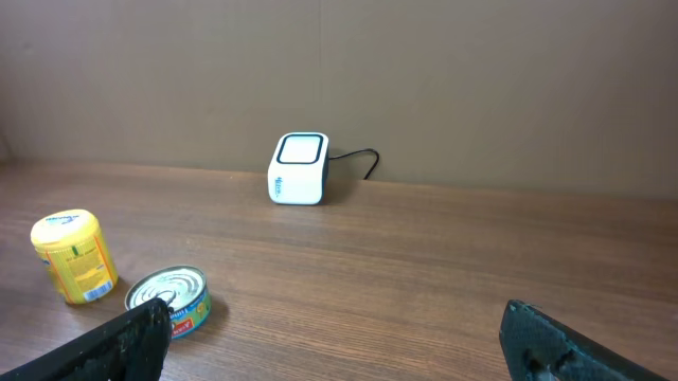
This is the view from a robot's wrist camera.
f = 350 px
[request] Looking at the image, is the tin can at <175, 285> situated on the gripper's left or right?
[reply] left
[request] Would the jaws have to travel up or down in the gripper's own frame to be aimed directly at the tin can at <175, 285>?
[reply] down
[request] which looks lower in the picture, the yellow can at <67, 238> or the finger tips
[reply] the finger tips
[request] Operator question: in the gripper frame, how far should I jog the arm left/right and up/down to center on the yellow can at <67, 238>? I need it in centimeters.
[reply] 26.6 to the left, then 11.3 down
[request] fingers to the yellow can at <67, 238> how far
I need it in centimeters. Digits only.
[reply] 35.8
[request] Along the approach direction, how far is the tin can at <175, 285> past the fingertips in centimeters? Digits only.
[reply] 19.7
